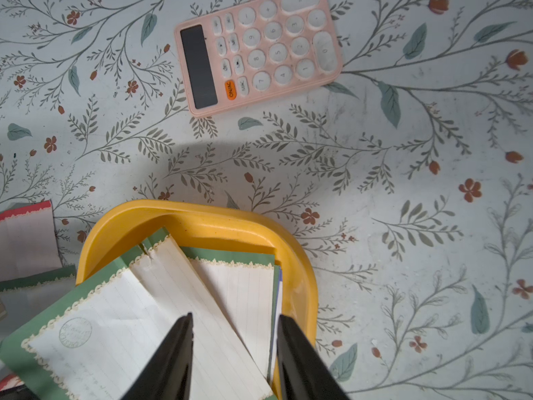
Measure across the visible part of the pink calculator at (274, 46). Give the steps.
Real span ≈ 13.9 cm
Edge pixels: (182, 71), (334, 30)
Span in the image = √((334 - 182)² + (71 - 30)²) = 157 px
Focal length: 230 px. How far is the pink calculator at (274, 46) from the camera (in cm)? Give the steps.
Distance from the camera = focal length × real span / span in the image = 230 × 13.9 / 157 = 20.4 cm
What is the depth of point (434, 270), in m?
0.188
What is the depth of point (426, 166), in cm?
19.3
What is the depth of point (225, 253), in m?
0.200
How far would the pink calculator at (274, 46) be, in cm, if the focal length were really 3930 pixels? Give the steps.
Distance from the camera = focal length × real span / span in the image = 3930 × 13.9 / 157 = 347.9 cm
